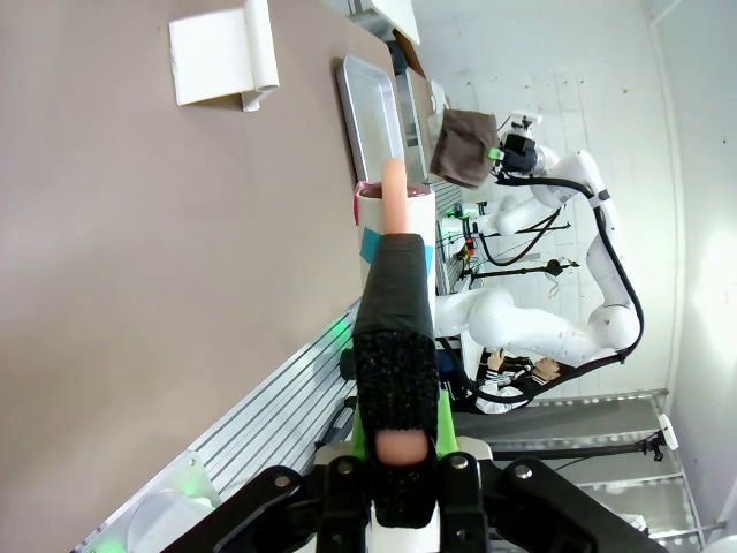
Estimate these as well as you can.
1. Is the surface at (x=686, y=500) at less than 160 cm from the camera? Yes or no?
no
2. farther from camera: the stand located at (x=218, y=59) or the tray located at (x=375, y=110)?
the tray
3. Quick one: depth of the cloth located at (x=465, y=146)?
80.2 cm
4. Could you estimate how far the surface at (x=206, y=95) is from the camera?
37.8 cm
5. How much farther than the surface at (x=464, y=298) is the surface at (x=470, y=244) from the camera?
127.8 cm
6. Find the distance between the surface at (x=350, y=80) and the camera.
78.8 cm
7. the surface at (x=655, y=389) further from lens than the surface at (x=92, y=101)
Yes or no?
yes
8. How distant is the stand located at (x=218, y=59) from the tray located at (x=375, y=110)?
60.6 cm
